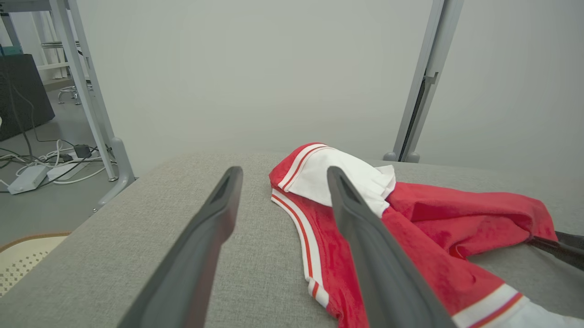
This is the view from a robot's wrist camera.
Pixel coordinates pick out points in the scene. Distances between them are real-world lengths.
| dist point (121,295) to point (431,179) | 17 inches |
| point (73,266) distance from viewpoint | 9 inches |
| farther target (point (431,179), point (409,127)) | point (409,127) |
